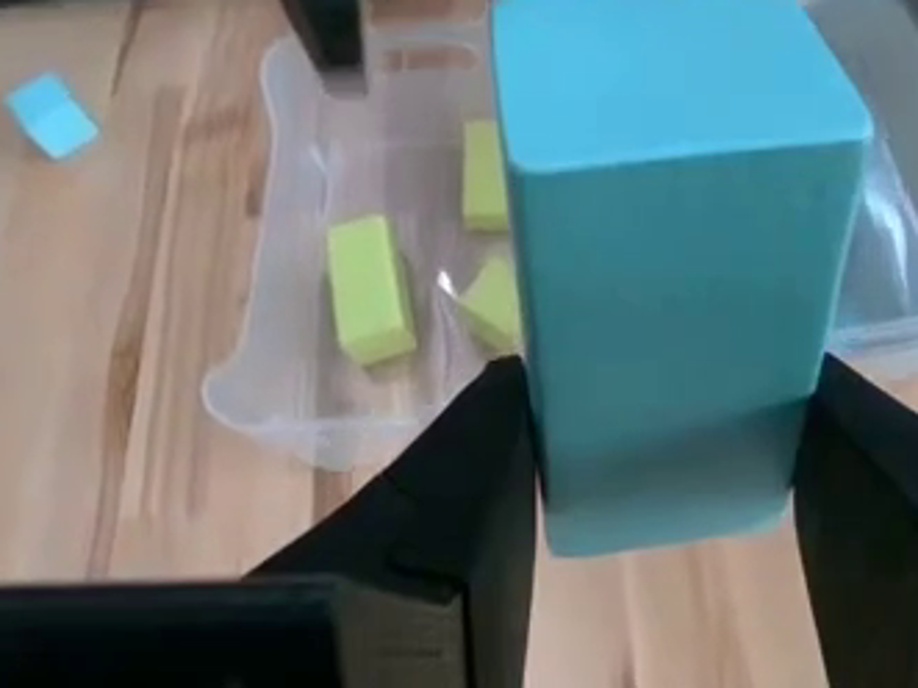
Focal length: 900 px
<question>Is the green block at x=370, y=295 less wide than 7cm?</question>
<answer>Yes</answer>
<question>So if the green block at x=370, y=295 were to go to where the cyan block at x=683, y=117 is, what's that move in the camera's left/right, up/down and forward/back? [cm]</question>
<answer>Right: 10.0cm, up: 3.5cm, back: 33.3cm</answer>
